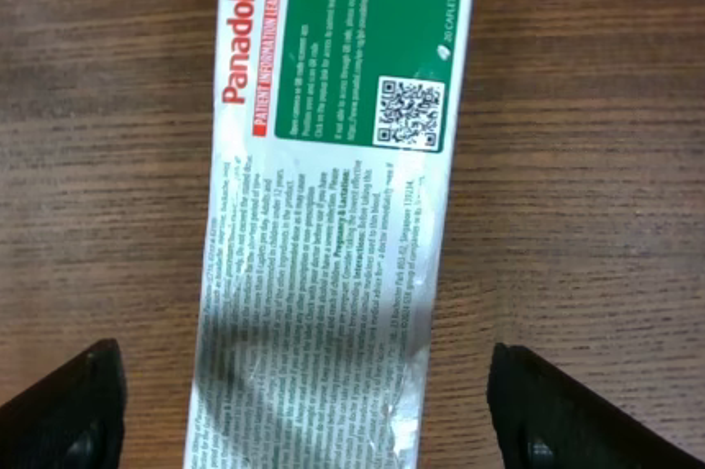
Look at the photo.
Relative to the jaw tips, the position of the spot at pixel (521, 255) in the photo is higher.
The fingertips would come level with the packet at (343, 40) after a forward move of 34 mm.
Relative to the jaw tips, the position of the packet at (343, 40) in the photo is higher.
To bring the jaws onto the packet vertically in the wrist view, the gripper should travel 51 mm up.
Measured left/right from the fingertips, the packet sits 4 mm to the right.
